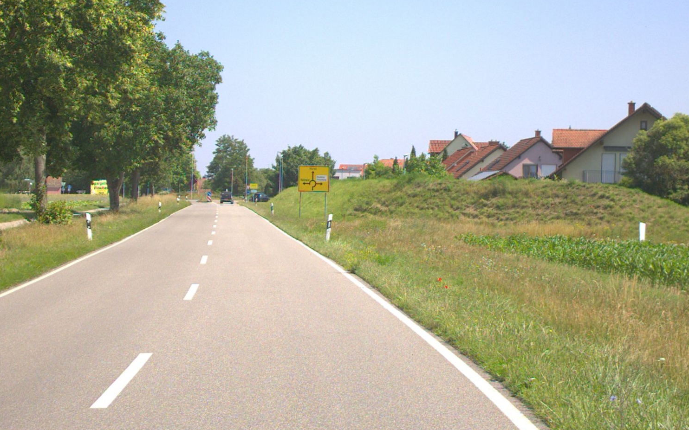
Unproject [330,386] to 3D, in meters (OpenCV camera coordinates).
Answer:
(-0.11, 1.37, 12.75)

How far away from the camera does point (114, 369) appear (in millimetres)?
14054

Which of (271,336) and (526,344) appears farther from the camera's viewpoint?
(271,336)

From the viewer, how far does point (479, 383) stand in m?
12.9

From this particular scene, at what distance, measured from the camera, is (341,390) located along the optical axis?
12.5 m

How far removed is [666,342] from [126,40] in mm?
27093

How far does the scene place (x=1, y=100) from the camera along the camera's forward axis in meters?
39.1

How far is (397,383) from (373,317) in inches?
273

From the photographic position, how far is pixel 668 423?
9.76 m

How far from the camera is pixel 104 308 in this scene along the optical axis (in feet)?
70.6

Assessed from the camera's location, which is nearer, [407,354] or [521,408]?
[521,408]

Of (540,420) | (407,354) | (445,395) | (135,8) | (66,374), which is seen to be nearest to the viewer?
(540,420)

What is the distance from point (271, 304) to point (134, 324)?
363 cm

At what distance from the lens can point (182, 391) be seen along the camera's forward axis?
12.4m

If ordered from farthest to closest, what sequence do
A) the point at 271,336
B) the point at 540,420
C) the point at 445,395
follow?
the point at 271,336 > the point at 445,395 > the point at 540,420

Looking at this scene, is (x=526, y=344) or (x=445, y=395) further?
(x=526, y=344)

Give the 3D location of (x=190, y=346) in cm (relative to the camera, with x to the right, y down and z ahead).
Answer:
(-157, 132, 1612)

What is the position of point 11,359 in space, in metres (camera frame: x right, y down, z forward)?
(-3.15, 1.36, 15.01)

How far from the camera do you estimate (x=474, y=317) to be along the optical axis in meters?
17.4

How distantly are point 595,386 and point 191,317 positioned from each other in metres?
9.01

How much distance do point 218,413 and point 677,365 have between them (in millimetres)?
4485

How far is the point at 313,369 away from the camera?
14010 millimetres

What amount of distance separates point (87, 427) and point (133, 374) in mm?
3017
